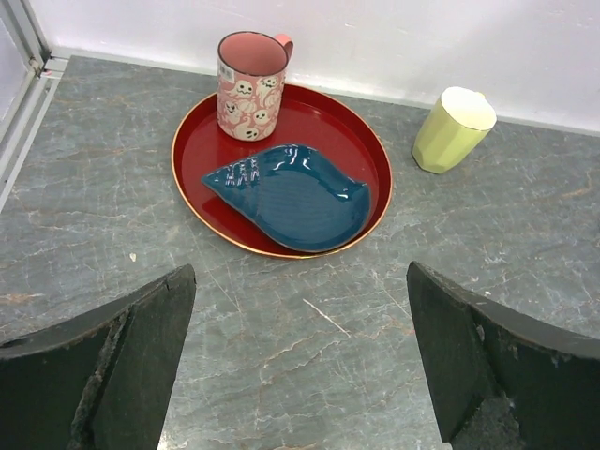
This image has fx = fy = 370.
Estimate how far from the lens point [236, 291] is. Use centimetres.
42.2
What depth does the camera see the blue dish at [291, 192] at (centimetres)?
48.6
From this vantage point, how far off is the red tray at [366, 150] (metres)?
0.572
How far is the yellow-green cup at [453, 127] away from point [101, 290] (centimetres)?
47.4
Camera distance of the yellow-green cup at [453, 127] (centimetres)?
49.2
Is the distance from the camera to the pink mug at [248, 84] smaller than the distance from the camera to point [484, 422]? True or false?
False.
